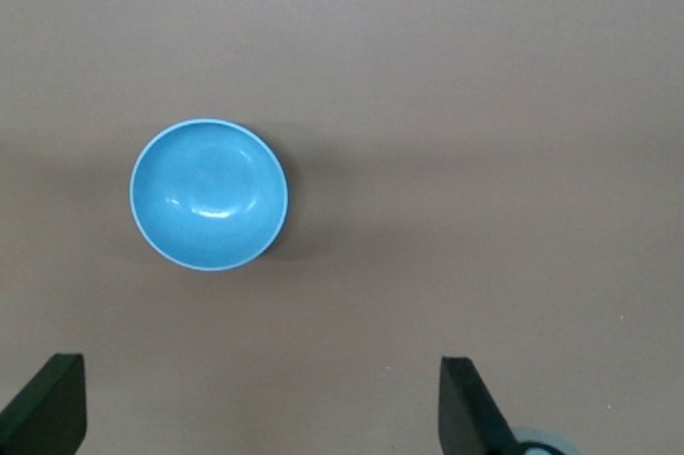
Input: Looking down the gripper's axis, how far ahead of the tips is the blue bowl at column 208, row 183? Roughly is fine.
Output: 397 millimetres
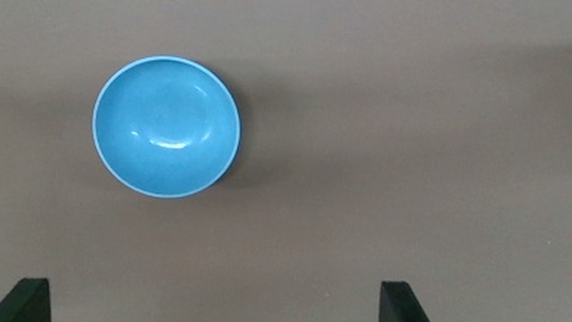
Input: Looking down the gripper's axis, how far ahead of the tips is the blue bowl at column 167, row 118? Roughly is fine.
Output: 395 millimetres
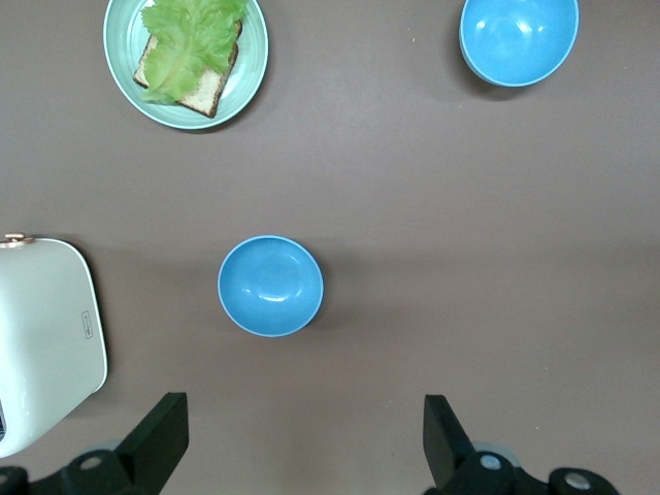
Input: Looking down the gripper's axis, how far ahead of the tips is the blue bowl at column 269, row 278? Roughly is fine.
Output: 395 millimetres
